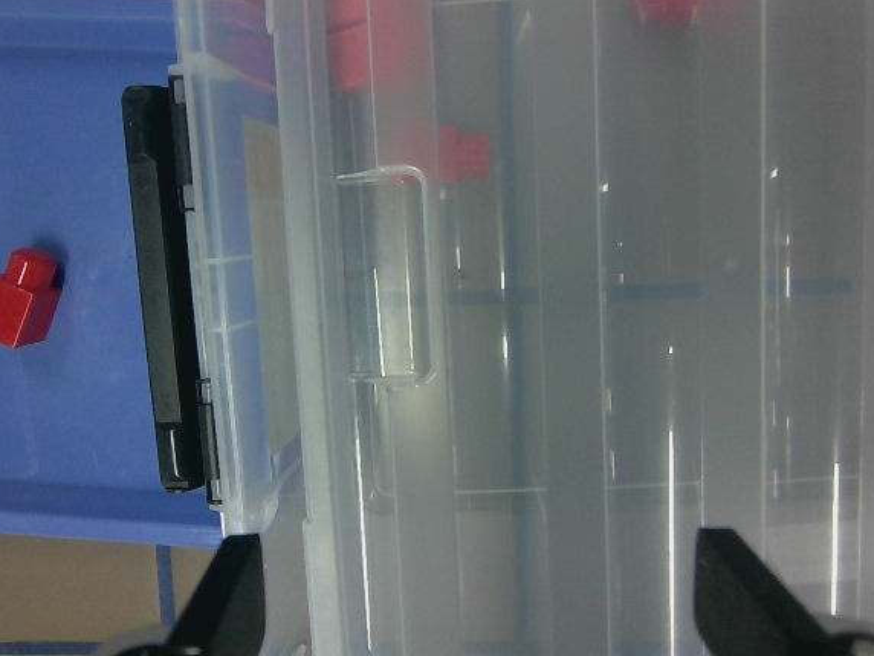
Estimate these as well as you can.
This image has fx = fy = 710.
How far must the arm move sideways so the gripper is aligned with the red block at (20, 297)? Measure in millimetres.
256 to the left

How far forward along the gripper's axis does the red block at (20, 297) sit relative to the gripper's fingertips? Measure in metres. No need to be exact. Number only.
0.27

